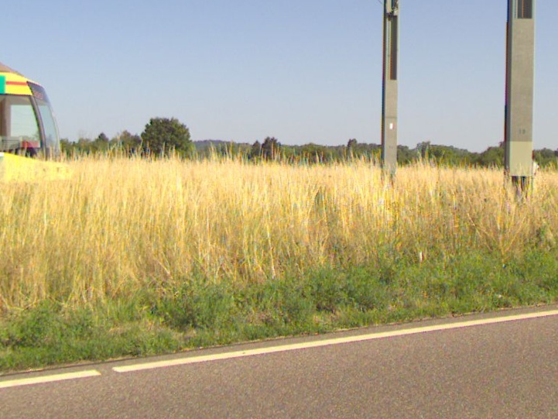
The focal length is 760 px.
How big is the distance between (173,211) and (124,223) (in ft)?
1.83

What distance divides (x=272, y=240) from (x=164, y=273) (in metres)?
1.52

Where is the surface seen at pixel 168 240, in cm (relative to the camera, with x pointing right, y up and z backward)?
(-114, -30, -788)

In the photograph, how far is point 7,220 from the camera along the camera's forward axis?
313 inches

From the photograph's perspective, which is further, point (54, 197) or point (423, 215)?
point (423, 215)

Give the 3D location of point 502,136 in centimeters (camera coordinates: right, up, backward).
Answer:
(372, 117, -1272)

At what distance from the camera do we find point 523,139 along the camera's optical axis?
12.6m

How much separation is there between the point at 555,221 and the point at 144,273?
6037 mm

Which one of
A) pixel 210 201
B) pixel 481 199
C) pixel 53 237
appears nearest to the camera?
pixel 53 237

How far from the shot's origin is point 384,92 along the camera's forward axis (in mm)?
21548

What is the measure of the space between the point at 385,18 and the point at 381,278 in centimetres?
1469

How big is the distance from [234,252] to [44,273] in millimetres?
2009

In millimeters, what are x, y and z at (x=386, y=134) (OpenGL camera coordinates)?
(3056, 2054, -21615)

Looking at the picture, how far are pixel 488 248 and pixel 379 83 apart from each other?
12734 millimetres

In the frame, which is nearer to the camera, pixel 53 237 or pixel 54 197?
pixel 53 237

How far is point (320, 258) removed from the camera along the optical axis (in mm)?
8315

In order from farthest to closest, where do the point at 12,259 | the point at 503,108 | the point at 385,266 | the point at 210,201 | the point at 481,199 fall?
the point at 503,108 > the point at 481,199 > the point at 210,201 > the point at 385,266 > the point at 12,259

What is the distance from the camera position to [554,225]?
34.7 feet

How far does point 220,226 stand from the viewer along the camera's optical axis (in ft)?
28.6

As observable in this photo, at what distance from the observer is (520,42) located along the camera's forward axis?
493 inches

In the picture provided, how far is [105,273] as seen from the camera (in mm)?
7423

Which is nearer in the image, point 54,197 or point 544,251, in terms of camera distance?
point 54,197

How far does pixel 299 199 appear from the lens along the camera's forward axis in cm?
934
